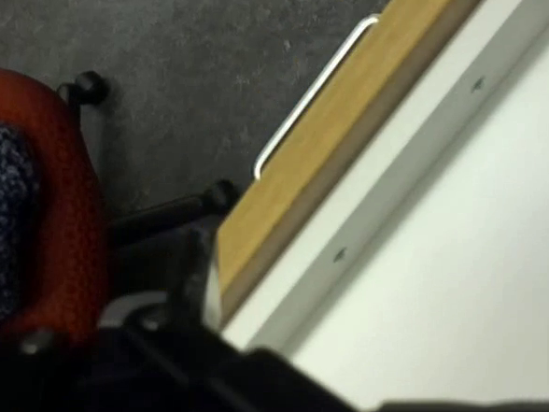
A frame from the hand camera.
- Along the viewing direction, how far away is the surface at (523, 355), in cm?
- 34.2 centimetres
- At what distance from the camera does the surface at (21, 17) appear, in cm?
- 133.6 centimetres
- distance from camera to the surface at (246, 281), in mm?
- 279 millimetres
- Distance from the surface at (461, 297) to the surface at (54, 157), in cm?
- 53.3 centimetres
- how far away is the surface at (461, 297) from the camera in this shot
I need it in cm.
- 35.3 centimetres
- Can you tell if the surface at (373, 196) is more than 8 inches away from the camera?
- yes
